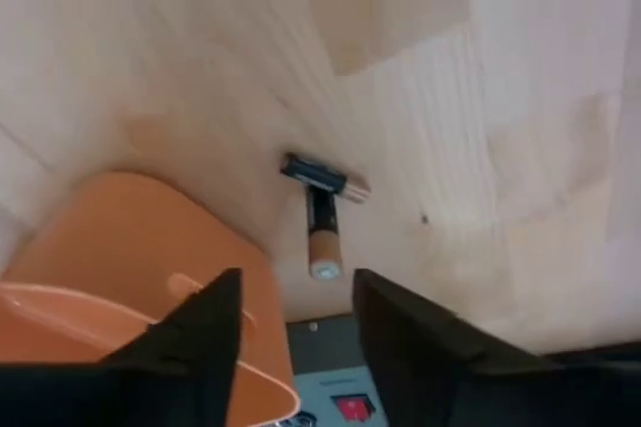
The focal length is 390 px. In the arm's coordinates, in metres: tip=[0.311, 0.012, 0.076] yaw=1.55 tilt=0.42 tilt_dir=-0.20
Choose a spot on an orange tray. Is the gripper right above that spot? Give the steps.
Orange tray: pixel (120, 285)
Going straight down, the gripper lands at: (303, 134)
Error right in the picture ≈ -0.066 m
Error up in the picture ≈ -0.031 m
Picture right, in the arm's axes = (cos(yaw), sin(yaw)) = (cos(1.55), sin(1.55)) = (0.021, 1.000)
Picture up, in the arm's axes = (-sin(yaw), cos(yaw)) = (-1.000, 0.021)
Move = error right · picture right + error up · picture up = -0.066 · (0.021, 1.000) + (-0.031) · (-1.000, 0.021) = (0.030, -0.067) m
Goal = tip + move = (0.311, 0.012) + (0.030, -0.067) = (0.341, -0.055) m
Length of the move = √(0.030² + (-0.067)²) = 0.073 m
Lined up (within 0.02 m)? 0.073 ≥ 0.02, so no
